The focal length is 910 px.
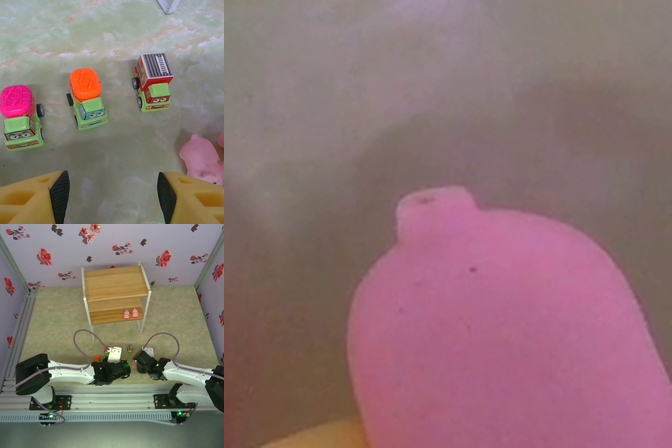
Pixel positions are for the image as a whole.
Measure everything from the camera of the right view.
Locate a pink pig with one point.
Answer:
(499,332)

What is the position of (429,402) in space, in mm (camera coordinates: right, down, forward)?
(-1, 15, 80)

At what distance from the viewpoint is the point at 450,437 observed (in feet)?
0.261

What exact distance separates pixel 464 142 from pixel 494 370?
0.032 metres

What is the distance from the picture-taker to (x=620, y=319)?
8.1cm

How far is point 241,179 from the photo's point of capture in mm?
106

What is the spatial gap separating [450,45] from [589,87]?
0.054 feet

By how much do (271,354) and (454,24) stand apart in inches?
1.68

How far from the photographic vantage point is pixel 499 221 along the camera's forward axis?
8.4cm

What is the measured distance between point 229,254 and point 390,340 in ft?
0.104

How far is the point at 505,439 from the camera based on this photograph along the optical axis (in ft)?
0.257

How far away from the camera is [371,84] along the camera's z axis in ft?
0.339

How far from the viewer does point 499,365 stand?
79 millimetres

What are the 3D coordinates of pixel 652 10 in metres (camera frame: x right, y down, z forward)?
(0.023, -0.024, 0.098)

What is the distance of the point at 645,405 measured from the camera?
80mm
